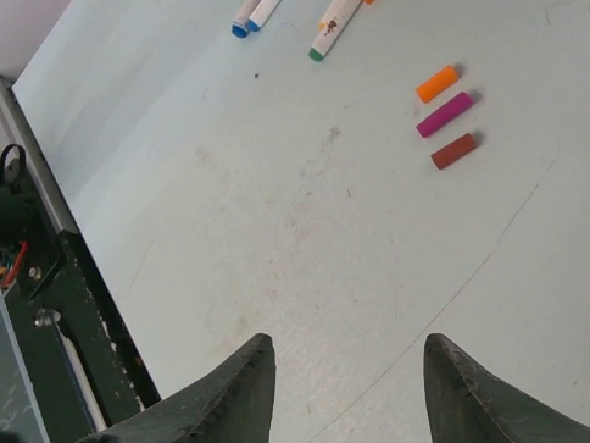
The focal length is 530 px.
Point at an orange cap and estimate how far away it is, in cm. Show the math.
Location: (444, 78)
Opposite edges: (419, 97), (455, 70)
Span in the image = sqrt((455 - 419)**2 + (97 - 70)**2) = 45 px
True span ~ 3.1 cm
Depth = focal length * true span / span in the image = 530 * 3.1 / 45 = 36.5 cm
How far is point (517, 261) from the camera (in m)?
0.33
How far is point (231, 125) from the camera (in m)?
0.49
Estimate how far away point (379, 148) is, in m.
0.40
